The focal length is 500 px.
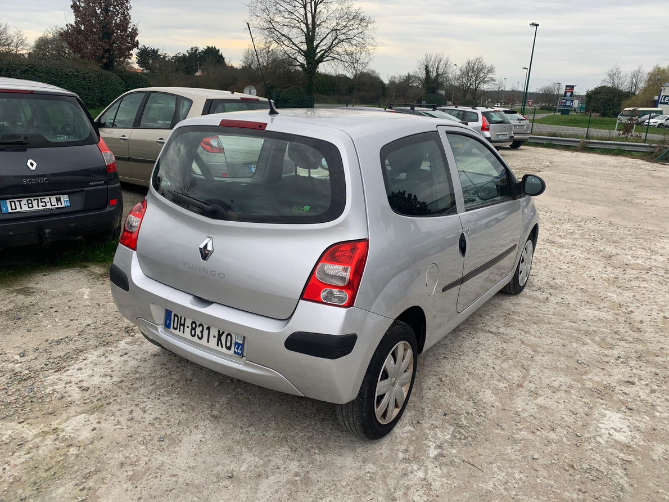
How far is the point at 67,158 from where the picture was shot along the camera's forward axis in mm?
4422

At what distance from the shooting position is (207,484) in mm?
2283

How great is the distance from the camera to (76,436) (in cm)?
254

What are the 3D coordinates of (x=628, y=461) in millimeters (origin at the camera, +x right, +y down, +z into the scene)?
(1526, 1091, 2584)

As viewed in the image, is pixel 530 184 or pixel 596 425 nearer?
pixel 596 425

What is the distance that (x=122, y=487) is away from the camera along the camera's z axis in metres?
2.24

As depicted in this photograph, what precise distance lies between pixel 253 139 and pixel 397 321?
1.18 m

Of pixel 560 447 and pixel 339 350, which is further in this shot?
pixel 560 447

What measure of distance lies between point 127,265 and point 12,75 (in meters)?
25.8

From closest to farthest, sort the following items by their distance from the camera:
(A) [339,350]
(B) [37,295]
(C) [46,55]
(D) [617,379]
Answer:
1. (A) [339,350]
2. (D) [617,379]
3. (B) [37,295]
4. (C) [46,55]

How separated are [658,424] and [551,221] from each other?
17.8 feet

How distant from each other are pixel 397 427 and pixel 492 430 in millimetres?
531

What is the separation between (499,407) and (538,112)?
69.3m

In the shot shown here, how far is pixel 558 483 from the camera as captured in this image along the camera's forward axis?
2396 mm

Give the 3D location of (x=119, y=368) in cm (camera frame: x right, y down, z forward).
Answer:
(-137, 75, 318)

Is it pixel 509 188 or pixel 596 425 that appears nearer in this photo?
pixel 596 425

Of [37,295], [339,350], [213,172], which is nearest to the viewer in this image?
[339,350]

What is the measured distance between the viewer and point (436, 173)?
9.72ft

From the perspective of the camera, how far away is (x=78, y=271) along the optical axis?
4731 mm

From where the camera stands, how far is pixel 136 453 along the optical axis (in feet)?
8.04

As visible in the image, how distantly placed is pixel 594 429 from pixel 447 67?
182 feet

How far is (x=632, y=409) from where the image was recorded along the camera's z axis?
9.98 feet

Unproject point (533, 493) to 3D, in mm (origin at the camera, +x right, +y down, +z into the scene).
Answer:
(930, 1133, 2328)
